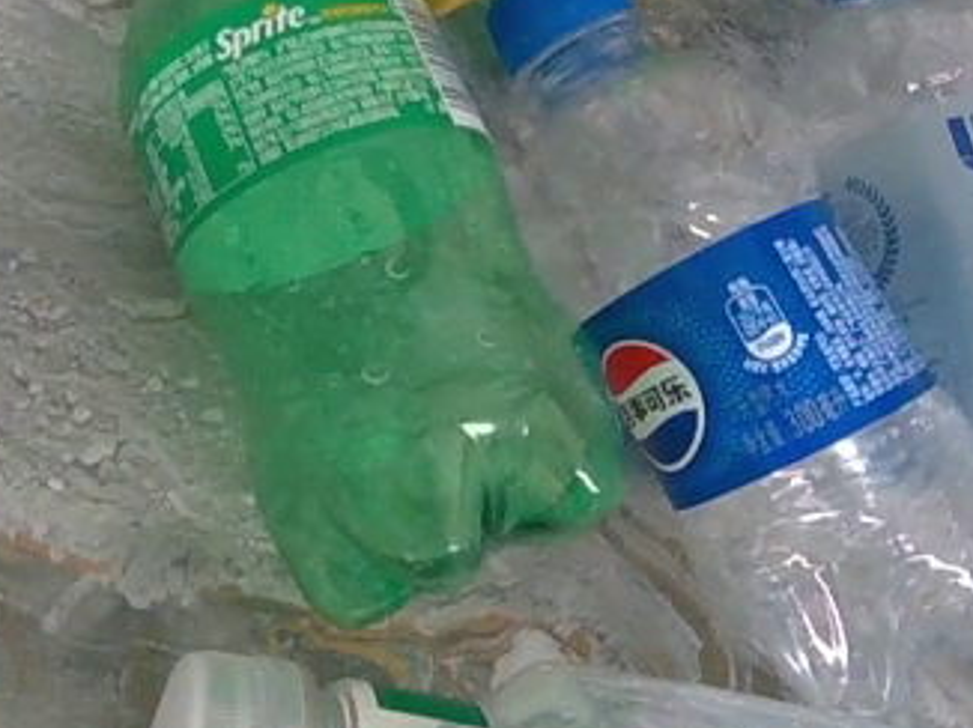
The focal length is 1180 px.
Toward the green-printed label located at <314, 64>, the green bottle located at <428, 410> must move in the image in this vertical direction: up.
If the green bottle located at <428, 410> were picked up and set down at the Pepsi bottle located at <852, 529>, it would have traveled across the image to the right.
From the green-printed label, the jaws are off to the right as seen in the photo.
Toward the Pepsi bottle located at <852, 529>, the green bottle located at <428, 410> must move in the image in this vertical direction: down.
